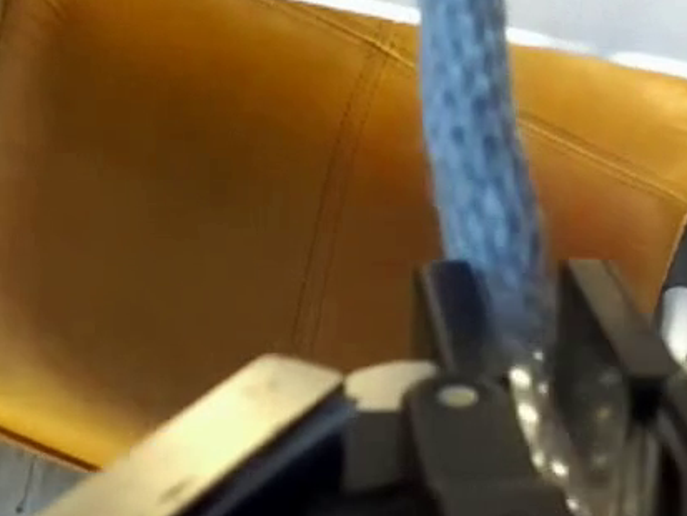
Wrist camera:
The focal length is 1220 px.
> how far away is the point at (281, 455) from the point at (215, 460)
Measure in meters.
0.006 m
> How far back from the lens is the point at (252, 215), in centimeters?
60.6 cm
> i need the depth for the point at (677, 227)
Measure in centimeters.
70.7 cm
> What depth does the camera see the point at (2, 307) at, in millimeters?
535 mm
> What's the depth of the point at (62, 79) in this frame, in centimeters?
57.7 cm
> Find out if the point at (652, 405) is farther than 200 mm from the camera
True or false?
false
